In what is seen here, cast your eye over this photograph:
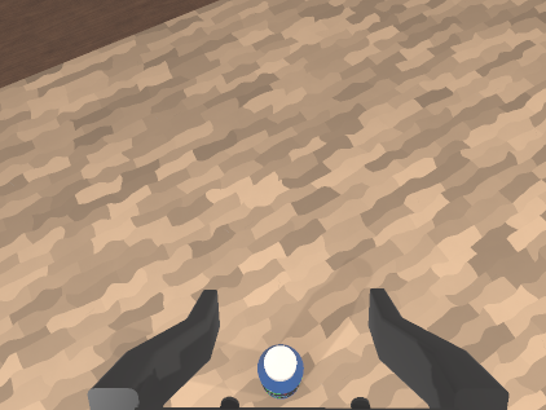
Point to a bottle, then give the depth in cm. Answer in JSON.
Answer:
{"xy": [280, 370], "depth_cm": 38.2}

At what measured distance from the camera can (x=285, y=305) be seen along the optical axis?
1.741ft

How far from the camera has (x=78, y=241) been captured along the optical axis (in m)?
0.579

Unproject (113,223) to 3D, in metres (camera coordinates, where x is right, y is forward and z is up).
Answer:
(-0.221, 0.591, -0.025)

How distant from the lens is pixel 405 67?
0.720m

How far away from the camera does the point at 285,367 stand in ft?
1.257

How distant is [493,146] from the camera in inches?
25.19

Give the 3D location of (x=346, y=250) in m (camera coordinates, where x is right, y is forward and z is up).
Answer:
(0.097, 0.565, -0.061)

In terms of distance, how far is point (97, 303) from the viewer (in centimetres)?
53.7

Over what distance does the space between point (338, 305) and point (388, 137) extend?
0.906 ft

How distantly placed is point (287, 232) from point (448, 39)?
465 millimetres

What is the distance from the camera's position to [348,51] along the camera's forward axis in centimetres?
74.1

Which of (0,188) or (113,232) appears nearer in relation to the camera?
(113,232)

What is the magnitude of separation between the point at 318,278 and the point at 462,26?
1.779ft

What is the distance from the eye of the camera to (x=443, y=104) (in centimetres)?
68.1

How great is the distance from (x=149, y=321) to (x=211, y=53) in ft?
1.518
